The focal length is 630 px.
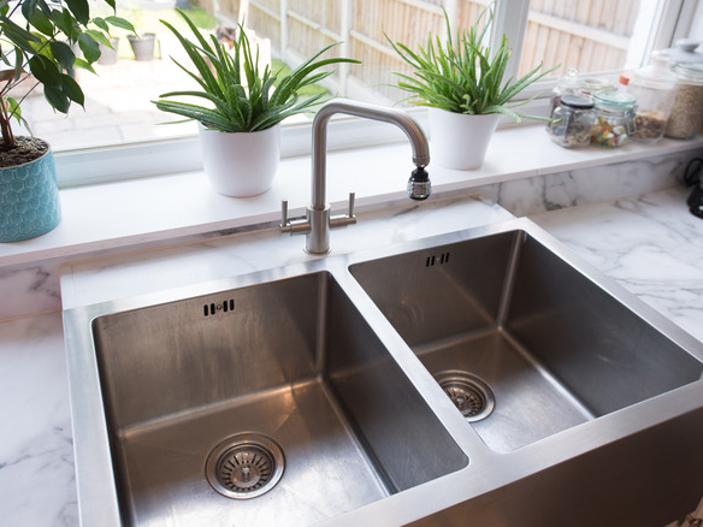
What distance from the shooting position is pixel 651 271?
4.19ft

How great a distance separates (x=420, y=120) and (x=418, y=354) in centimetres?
59

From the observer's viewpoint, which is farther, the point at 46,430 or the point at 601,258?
the point at 601,258

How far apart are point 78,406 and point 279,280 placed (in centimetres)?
38

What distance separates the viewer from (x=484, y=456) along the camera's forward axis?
77 centimetres

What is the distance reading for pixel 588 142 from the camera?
4.86 ft

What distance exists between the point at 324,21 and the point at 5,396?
970 millimetres

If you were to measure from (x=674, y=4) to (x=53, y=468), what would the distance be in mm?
1715

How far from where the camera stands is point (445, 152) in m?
1.36

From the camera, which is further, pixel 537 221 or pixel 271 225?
pixel 537 221

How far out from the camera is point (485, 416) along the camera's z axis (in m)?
1.12

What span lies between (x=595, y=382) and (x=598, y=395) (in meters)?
0.02

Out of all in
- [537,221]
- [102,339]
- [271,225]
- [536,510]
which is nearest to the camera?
[536,510]

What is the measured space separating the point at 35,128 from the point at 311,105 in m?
0.55

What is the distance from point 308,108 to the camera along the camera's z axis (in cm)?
115

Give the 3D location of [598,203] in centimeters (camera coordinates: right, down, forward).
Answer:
(60, -15, 154)

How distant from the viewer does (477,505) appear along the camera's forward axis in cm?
72

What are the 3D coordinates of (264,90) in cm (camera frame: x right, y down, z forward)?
(-15, -30, 110)

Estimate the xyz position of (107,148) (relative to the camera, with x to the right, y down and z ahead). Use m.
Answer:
(-0.49, -0.23, 1.25)

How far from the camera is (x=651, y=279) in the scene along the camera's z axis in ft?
4.10

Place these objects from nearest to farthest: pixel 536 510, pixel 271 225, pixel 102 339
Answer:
pixel 536 510 < pixel 102 339 < pixel 271 225

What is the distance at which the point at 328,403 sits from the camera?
1115mm

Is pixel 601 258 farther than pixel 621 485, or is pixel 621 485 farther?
pixel 601 258
